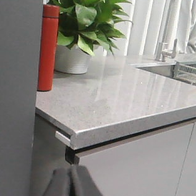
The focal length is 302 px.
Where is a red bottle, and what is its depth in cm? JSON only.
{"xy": [48, 48], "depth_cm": 82.0}
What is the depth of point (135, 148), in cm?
79.2
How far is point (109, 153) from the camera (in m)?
0.725
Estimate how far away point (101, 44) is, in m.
0.999
